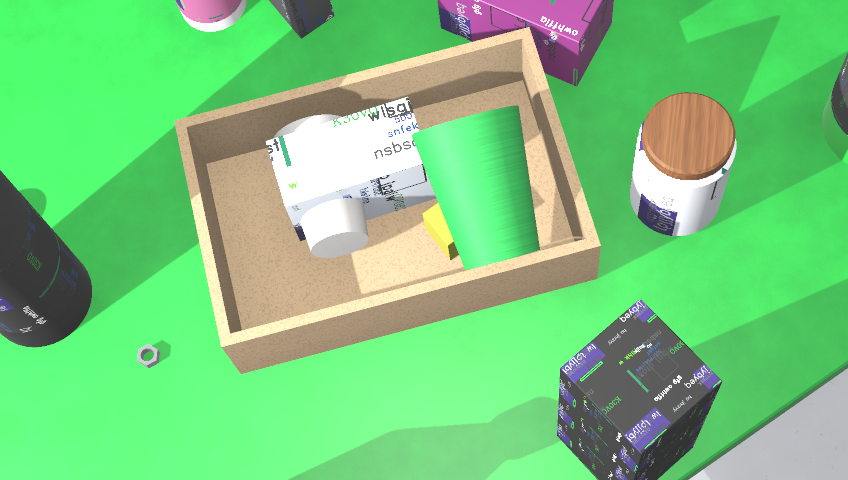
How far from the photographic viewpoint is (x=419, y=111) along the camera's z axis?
47.25 inches

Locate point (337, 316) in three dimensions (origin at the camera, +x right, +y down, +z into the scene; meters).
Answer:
(-0.066, 0.058, 1.062)

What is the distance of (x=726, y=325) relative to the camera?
1112 millimetres

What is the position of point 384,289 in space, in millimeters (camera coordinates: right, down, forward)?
(-32, 41, 1143)

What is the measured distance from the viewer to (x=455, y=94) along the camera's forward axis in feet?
3.925

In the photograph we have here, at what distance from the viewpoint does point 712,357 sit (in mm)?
1104

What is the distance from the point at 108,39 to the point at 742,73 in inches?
22.12

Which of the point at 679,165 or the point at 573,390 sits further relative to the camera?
the point at 679,165

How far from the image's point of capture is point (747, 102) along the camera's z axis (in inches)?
46.55

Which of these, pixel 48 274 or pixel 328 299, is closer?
pixel 48 274

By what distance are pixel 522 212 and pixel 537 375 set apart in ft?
0.464

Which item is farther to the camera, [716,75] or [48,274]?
[716,75]

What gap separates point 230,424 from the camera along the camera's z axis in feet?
3.656

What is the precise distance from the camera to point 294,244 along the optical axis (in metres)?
1.164

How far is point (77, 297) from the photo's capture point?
1132 millimetres

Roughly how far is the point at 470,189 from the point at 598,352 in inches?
7.40

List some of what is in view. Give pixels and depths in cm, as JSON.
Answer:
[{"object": "box", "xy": [352, 163], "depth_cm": 110.3}, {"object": "jar", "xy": [682, 163], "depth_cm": 103.2}]

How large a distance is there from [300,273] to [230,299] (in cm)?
6.7
